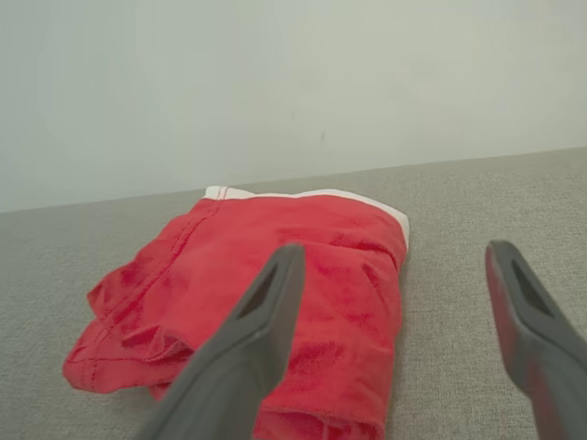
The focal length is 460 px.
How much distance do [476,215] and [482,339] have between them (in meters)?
0.131

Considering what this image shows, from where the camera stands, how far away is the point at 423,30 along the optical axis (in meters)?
0.548

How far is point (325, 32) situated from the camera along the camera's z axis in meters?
0.585

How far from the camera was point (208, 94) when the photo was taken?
2.170ft

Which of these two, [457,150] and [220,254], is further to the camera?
[457,150]

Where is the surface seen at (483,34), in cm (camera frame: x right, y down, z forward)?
(22.9, -23.0, 52.8)

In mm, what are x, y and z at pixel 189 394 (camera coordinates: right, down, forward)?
(-16, 28, 78)

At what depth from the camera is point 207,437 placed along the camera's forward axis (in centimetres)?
7.1

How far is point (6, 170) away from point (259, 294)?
0.816 meters

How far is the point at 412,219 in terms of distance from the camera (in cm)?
34.7

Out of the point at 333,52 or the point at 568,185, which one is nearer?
the point at 568,185

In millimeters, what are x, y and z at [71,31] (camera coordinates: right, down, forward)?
(-278, -242, 677)

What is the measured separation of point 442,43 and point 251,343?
0.554 meters

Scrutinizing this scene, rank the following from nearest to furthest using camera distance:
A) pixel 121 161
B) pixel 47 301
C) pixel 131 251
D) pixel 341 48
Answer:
pixel 47 301 < pixel 131 251 < pixel 341 48 < pixel 121 161

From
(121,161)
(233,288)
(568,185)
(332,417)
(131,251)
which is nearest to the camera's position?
(332,417)

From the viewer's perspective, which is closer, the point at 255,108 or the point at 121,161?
the point at 255,108

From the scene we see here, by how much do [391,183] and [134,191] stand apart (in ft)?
1.517

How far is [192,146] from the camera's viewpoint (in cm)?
70.0

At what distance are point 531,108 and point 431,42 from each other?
155mm

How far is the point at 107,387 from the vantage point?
0.232 meters

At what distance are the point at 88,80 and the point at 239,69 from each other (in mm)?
210

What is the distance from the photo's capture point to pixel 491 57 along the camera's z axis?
0.535 m

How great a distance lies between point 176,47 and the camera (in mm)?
647
